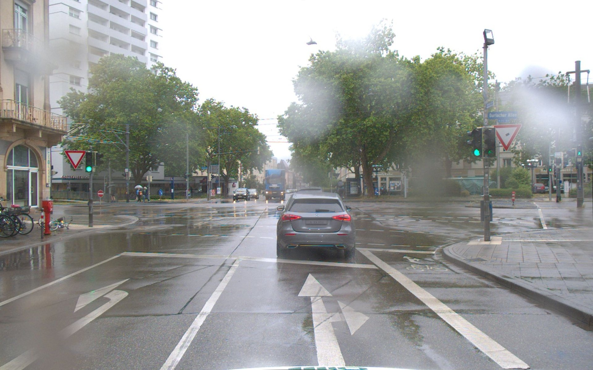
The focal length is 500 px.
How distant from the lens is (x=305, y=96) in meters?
59.8

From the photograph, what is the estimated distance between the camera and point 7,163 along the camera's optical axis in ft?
82.4

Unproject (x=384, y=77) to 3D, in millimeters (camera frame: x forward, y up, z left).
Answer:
(55225, 11068, -9239)

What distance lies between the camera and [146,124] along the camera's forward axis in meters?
70.8

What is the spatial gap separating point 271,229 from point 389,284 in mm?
3207

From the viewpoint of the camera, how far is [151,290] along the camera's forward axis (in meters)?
7.71

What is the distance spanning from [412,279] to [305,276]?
2.67m

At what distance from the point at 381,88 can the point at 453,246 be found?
42.2m

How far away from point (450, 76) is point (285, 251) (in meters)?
49.9

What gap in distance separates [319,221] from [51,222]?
10868mm

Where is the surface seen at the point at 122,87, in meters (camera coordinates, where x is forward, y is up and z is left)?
(70.96, 12.79, 25.44)

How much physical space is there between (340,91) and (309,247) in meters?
45.7

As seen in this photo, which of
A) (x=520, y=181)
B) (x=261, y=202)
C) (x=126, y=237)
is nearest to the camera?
(x=261, y=202)

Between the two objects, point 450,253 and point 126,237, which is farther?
point 126,237

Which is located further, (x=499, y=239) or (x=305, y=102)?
(x=305, y=102)

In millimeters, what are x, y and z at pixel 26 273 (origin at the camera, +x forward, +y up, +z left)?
(16238, -2825, 8968)

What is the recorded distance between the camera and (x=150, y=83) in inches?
3050

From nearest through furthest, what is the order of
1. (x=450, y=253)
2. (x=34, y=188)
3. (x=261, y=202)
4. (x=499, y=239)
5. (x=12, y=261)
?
(x=261, y=202), (x=450, y=253), (x=499, y=239), (x=12, y=261), (x=34, y=188)

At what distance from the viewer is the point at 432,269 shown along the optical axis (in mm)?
9321

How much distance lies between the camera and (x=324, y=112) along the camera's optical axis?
2185 inches

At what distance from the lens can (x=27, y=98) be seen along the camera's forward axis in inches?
1090

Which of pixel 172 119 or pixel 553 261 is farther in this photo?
pixel 172 119

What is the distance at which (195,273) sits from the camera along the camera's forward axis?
9.22 m
